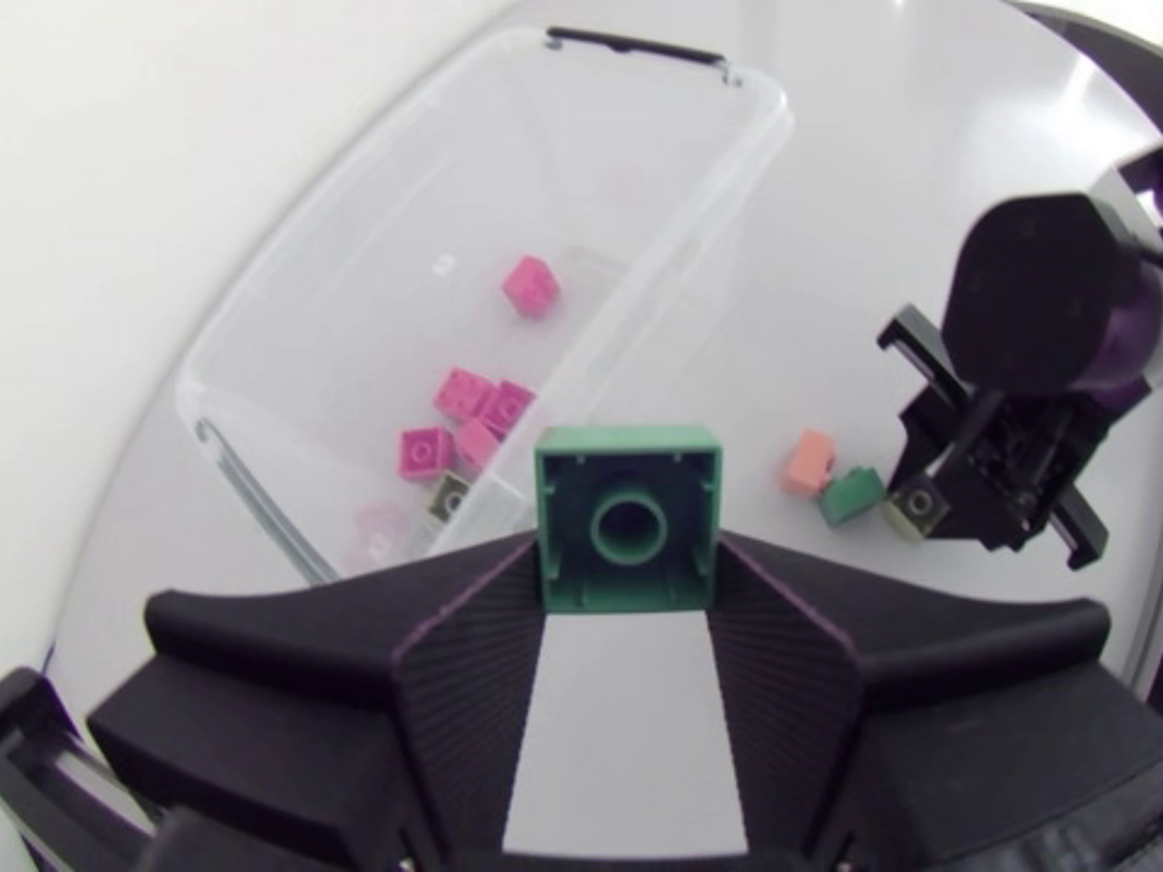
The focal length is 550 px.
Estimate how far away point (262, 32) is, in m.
0.371
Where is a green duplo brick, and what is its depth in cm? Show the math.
Position in the image: (626, 475)
Endpoints: (628, 427), (628, 611)
Span in pixels = 611 - 427 = 184 px
Real span: about 3.3 cm
Distance = focal length * real span / span in pixels = 550 * 3.3 / 184 = 9.9 cm
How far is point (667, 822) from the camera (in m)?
0.246
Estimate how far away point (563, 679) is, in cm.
29.1
